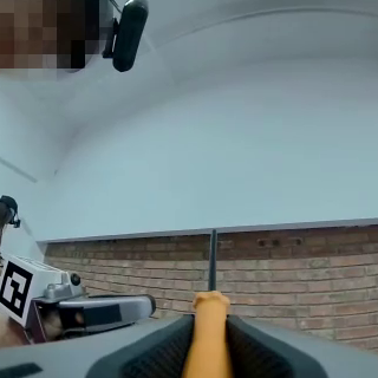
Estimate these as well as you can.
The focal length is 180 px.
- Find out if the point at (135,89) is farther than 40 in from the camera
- yes
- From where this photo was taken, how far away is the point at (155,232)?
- 1.006 m
